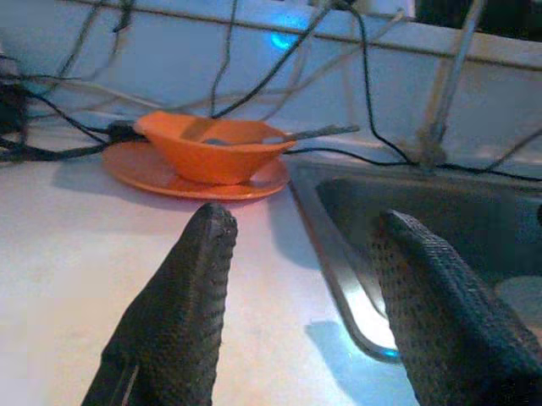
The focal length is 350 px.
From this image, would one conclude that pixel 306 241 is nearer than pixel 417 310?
No

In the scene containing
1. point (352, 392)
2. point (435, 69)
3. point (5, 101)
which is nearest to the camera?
point (352, 392)

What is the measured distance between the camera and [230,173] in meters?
0.38

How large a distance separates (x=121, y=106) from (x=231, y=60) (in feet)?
0.64

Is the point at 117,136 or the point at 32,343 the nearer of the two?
the point at 32,343

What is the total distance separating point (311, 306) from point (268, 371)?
0.193 ft

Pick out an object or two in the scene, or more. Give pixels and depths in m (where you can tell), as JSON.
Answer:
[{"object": "spoon", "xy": [314, 134]}, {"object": "orange plate", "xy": [144, 170]}, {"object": "orange bowl", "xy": [208, 147], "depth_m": 0.337}]

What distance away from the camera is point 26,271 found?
21.7cm

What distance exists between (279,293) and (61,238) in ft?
0.56

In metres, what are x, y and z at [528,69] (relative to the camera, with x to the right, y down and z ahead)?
(0.417, -0.223, 0.560)

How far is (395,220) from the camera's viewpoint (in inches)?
3.61

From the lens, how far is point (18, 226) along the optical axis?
26.6cm

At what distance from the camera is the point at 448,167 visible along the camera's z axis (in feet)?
2.08

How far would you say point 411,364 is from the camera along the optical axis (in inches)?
2.98

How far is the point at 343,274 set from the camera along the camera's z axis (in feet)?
0.82

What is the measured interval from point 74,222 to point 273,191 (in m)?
0.20

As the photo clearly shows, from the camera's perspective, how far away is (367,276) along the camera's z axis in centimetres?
25.4

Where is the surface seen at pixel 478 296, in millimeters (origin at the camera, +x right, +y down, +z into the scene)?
(38, 17, 63)
